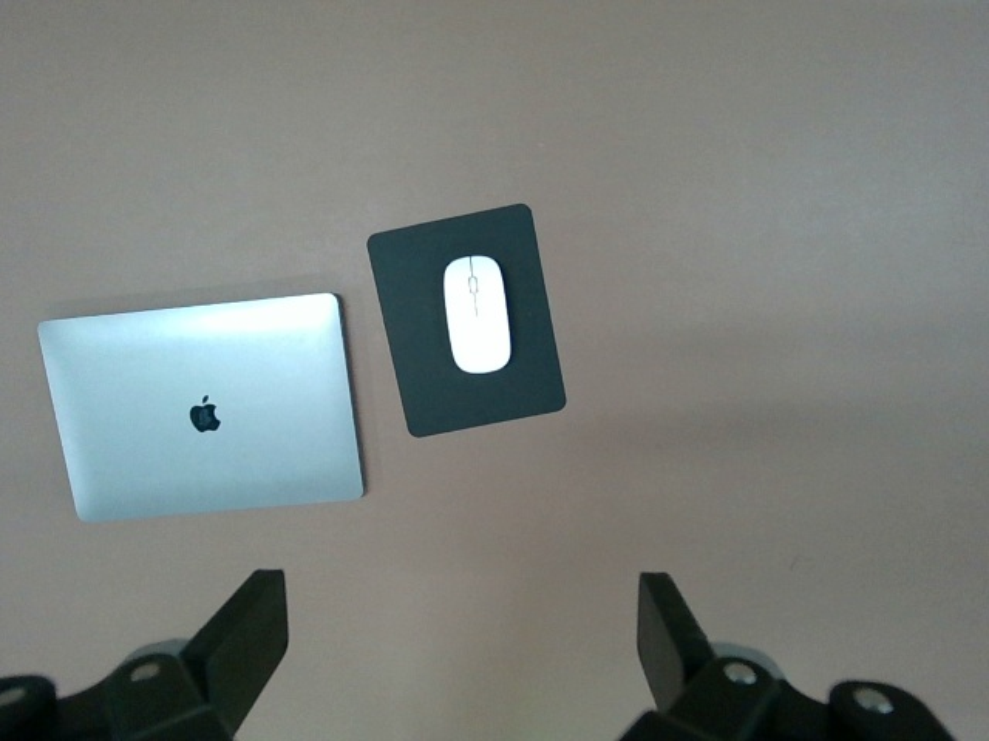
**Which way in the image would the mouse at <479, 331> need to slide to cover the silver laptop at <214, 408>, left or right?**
Left.

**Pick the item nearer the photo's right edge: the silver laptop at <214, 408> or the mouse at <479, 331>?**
The mouse.

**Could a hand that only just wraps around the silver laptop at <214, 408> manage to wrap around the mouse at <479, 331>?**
Yes.

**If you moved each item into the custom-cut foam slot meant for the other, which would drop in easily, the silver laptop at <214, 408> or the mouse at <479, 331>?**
The mouse.

